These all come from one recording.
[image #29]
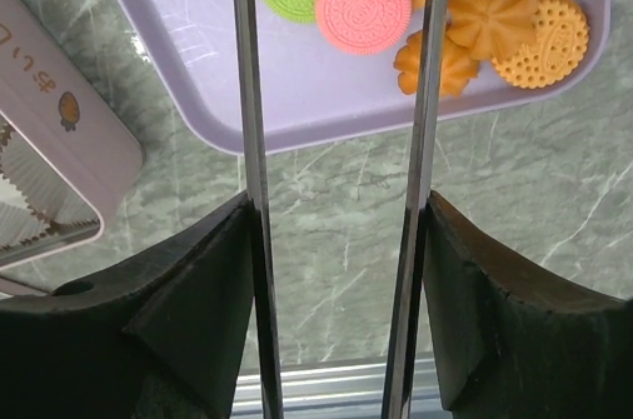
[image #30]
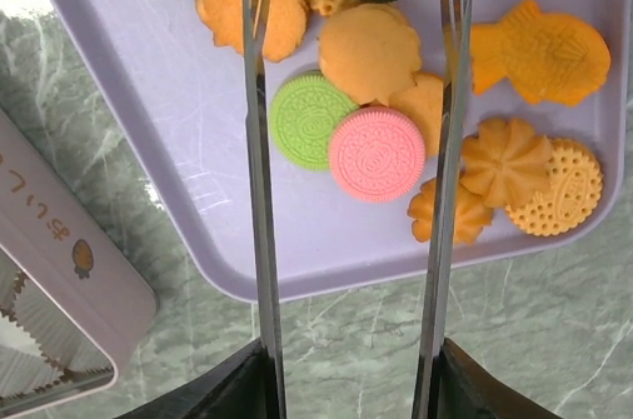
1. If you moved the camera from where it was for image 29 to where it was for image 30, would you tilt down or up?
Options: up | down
up
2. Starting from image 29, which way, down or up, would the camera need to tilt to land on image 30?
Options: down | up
up
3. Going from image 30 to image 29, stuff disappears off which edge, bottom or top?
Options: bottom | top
top
